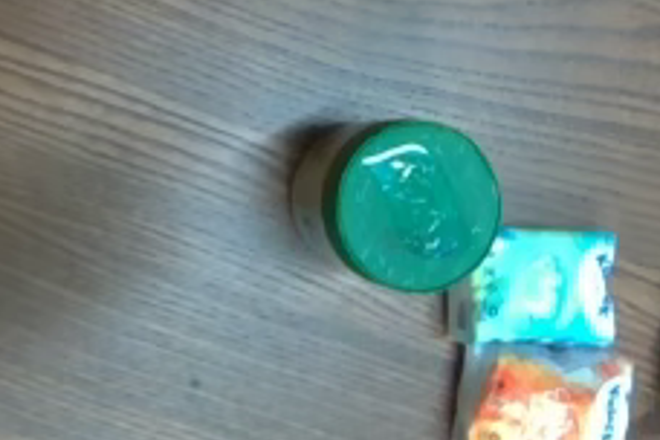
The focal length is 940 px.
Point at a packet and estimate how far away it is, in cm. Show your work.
Pixel: (542, 406)
Edges: (460, 403), (630, 414)
Span in pixels = √((630 - 460)² + (414 - 403)²) = 170 px
Real span ≈ 7.5 cm
Depth = focal length · real span / span in pixels = 940 · 7.5 / 170 = 41.5 cm
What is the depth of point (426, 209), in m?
0.353
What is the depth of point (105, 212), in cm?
41.9
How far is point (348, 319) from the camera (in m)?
0.434
